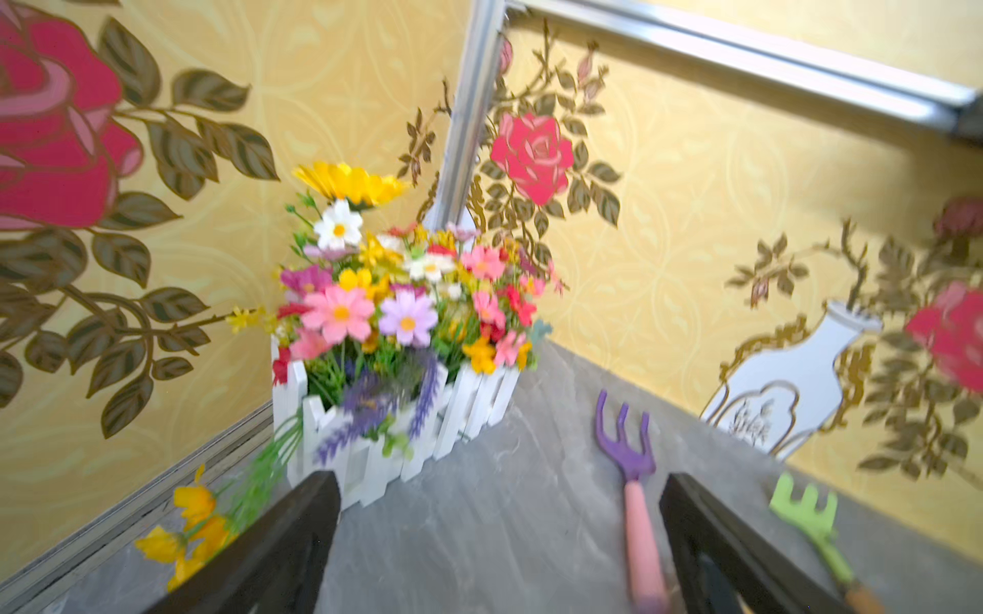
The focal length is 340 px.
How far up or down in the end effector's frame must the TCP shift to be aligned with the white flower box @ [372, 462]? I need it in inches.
4.9 in down.
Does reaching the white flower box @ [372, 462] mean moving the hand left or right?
Left.
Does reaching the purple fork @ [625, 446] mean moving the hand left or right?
Right.
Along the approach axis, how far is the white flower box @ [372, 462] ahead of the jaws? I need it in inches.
Approx. 4.3 in.
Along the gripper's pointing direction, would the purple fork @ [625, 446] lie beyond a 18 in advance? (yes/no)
No.
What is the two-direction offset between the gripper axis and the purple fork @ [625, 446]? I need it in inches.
6.0 in right; 9.3 in down.
